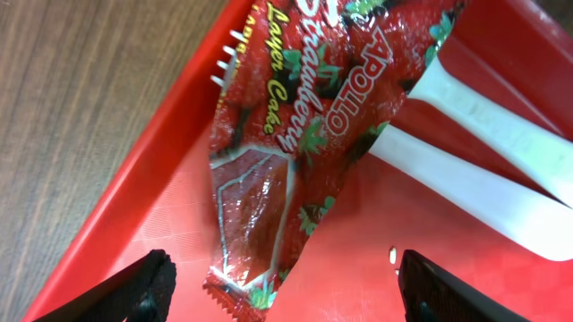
The scene depth at the spot at (230, 227) is 11 centimeters.
The spot at (429, 284) has a depth from the camera of 8 centimeters.
Comparing the spot at (230, 304) and the spot at (332, 104), the smaller distance from the camera belongs to the spot at (332, 104).
The camera sees the spot at (232, 143) at a depth of 10 centimeters.
